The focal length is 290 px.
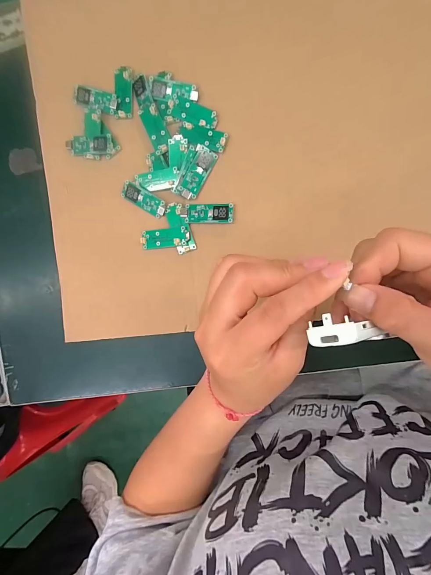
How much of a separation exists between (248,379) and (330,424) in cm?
17.4

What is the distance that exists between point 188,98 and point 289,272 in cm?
23.4

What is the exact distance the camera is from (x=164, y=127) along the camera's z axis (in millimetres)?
294

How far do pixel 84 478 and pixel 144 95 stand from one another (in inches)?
48.63

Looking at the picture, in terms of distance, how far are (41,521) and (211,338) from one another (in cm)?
111.5

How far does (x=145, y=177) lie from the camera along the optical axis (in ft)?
0.986

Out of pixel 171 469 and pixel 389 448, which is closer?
pixel 389 448

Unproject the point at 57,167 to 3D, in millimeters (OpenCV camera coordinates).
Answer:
(-174, -131, 323)

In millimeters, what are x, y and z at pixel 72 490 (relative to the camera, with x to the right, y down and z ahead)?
(-544, 770, 1118)

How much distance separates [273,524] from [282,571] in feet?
0.077

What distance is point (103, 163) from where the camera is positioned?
1.035 ft

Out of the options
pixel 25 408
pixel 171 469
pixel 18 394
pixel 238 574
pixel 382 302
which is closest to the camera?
pixel 382 302

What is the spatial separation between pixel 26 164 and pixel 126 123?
0.421ft

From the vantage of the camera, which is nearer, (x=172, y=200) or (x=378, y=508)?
(x=378, y=508)

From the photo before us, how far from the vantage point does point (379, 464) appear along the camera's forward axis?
0.212 meters

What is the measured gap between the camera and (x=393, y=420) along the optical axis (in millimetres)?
251

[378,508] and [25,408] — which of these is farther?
[25,408]

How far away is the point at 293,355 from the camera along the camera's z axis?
17.0 centimetres

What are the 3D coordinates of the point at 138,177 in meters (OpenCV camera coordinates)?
(-0.079, -0.112, 0.302)

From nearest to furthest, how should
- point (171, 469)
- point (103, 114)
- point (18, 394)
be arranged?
point (171, 469) → point (103, 114) → point (18, 394)

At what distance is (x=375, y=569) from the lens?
0.510 ft

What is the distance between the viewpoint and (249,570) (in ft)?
0.562

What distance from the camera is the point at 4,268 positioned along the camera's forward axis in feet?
1.137
